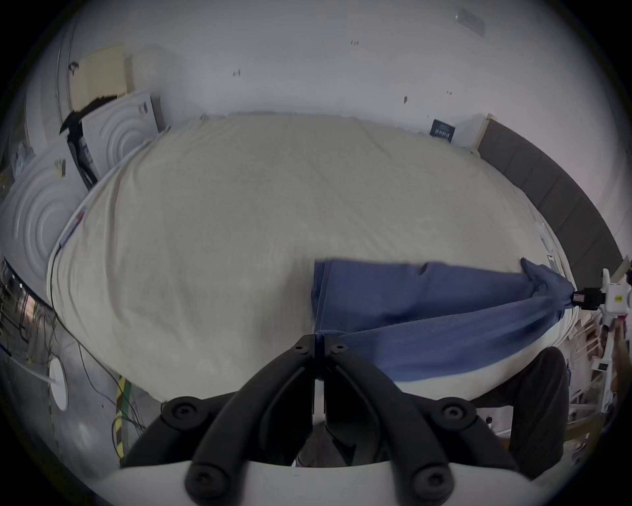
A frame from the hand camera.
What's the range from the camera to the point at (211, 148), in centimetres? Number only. 43.7
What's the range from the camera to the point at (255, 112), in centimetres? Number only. 76.1
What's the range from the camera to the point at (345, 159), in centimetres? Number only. 41.9
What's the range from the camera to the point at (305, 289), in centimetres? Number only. 21.5
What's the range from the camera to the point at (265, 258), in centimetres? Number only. 23.5
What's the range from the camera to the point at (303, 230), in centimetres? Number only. 26.7
